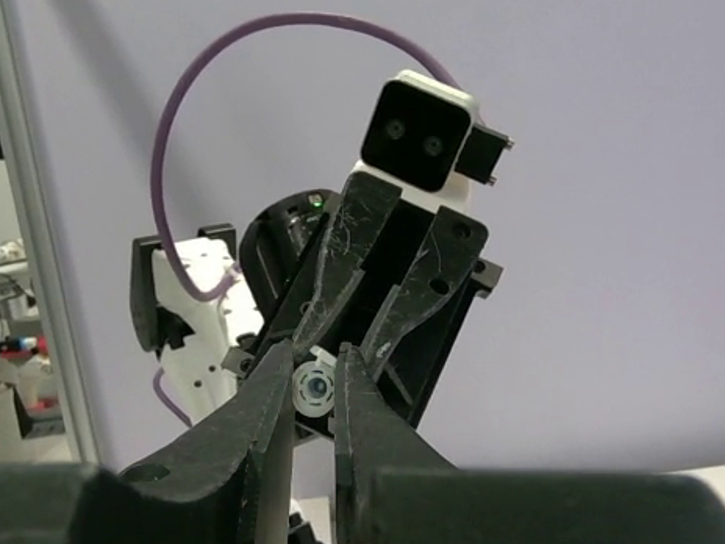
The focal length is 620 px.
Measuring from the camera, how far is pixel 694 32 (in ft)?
2.53

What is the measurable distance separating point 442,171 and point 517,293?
0.58 metres

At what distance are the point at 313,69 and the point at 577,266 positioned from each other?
0.43 m

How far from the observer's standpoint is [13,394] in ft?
3.28

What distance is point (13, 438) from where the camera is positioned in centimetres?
100.5

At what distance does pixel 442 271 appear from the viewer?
226mm

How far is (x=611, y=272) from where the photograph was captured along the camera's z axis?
0.83 meters

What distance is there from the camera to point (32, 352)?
4.086 ft

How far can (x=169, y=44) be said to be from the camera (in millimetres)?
713

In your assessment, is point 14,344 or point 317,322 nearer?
point 317,322

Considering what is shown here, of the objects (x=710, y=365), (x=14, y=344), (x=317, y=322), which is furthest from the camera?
(x=14, y=344)

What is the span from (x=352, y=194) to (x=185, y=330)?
13.67 inches

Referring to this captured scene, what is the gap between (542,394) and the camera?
855 millimetres

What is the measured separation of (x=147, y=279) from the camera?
529mm

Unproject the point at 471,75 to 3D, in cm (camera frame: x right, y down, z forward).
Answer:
(13.1, -23.8, 75.1)

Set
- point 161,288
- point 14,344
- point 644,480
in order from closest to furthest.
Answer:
point 644,480
point 161,288
point 14,344

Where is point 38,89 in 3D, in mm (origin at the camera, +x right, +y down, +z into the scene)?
(-382, -215, 707)

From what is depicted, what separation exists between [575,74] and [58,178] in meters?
0.64

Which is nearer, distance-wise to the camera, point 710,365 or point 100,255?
point 100,255

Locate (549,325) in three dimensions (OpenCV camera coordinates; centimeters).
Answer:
(25.2, 7.3, 83.7)

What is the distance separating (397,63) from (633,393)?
0.56 meters

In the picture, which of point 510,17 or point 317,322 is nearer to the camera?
point 317,322

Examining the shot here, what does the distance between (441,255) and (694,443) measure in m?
0.84
